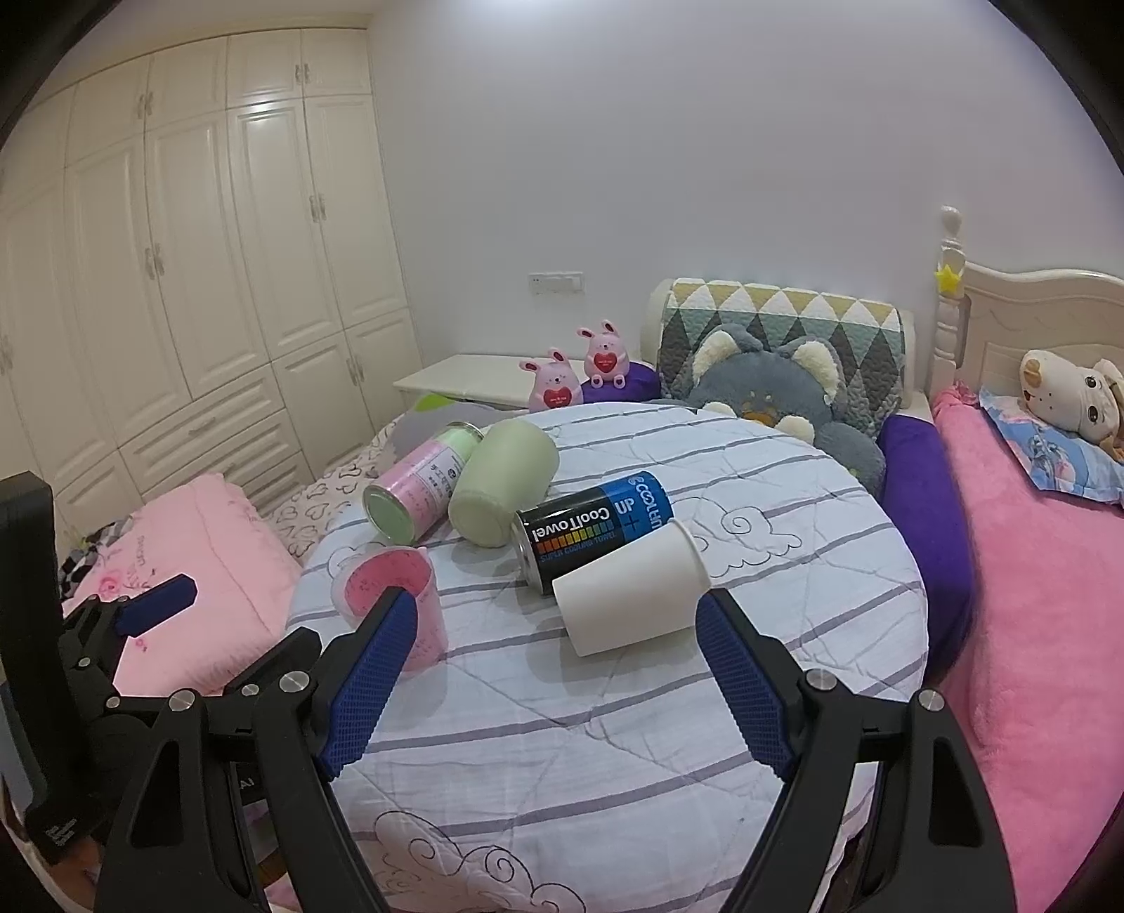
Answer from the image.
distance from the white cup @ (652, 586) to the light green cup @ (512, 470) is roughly 0.172 m
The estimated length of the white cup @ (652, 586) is 0.086 m.
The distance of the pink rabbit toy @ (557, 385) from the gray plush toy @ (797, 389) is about 0.526 m.
